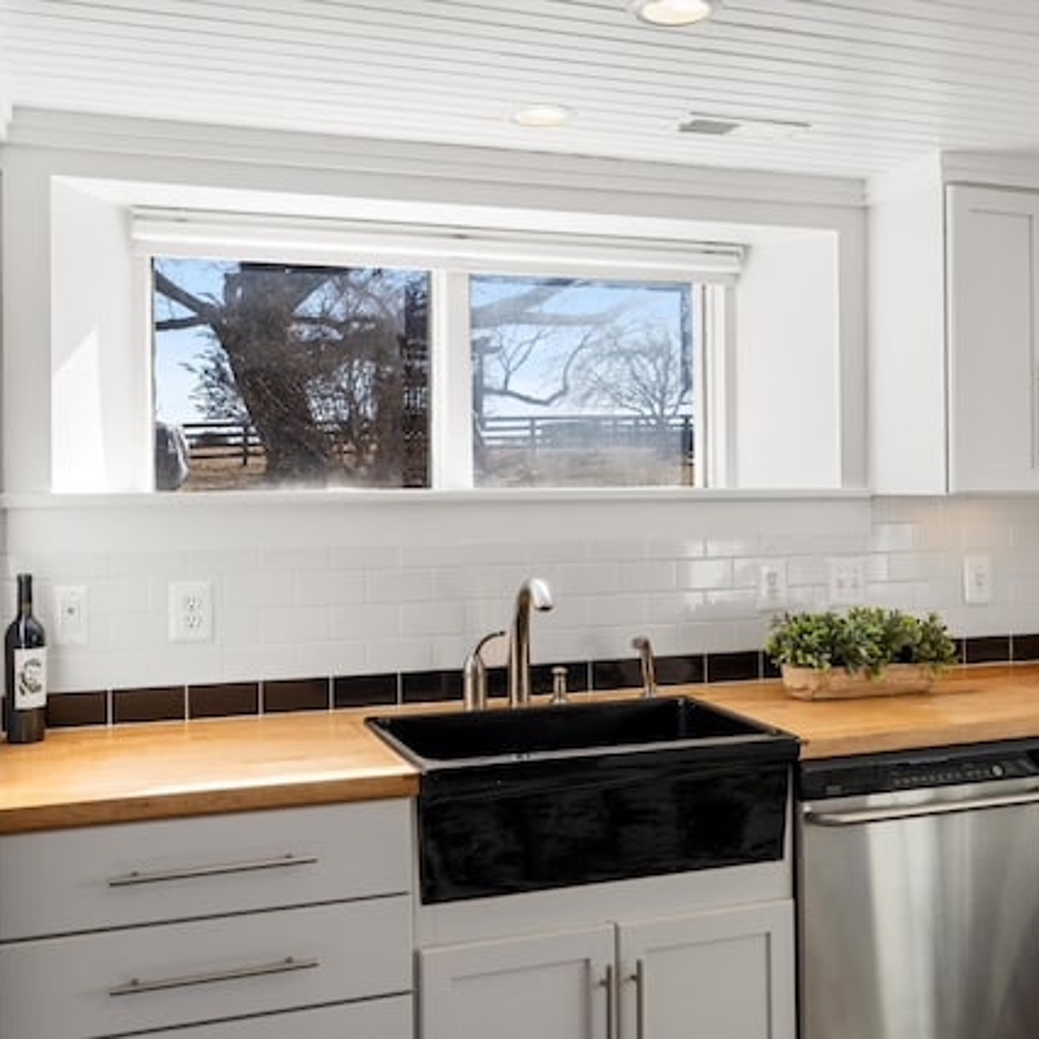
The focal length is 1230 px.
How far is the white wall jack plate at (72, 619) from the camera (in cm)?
263.3
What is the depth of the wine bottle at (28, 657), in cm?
248.2
